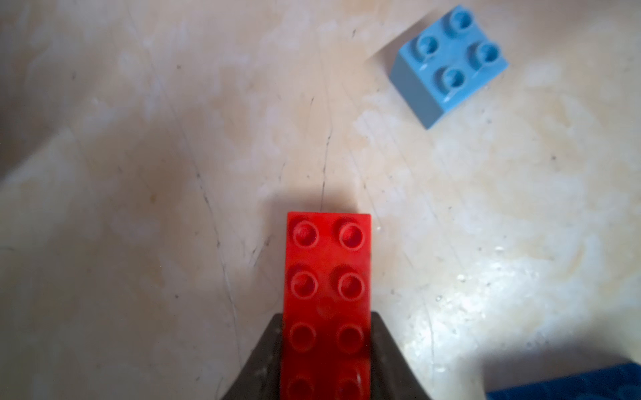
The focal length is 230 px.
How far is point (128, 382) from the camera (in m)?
0.107
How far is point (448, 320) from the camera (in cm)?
10.1
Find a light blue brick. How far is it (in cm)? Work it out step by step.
Position in the image: (448, 61)
Edge pixels: (421, 33), (469, 96)
Span in the image = √((469 - 421)² + (96 - 33)²) = 79 px
True span ≈ 3.0 cm
Distance from the camera = focal length × true span / span in the image = 230 × 3.0 / 79 = 8.7 cm
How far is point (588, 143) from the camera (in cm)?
10.3
